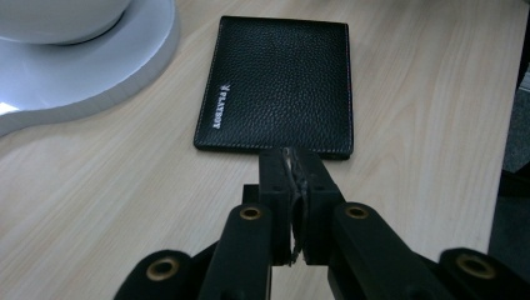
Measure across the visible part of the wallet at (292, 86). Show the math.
True size ≈ 9.8 cm
Endpoints: (208, 81), (350, 91)
Size in pixels = √((350 - 208)² + (91 - 81)²) = 142 px
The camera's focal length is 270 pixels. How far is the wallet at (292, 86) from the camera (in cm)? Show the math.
Distance = focal length · true size / size in pixels = 270 · 9.8 / 142 = 18.6 cm
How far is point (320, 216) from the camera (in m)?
0.073
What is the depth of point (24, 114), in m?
0.178
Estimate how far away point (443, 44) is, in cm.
22.4
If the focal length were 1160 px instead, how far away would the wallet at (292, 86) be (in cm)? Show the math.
Distance = focal length · true size / size in pixels = 1160 · 9.8 / 142 = 80.1 cm
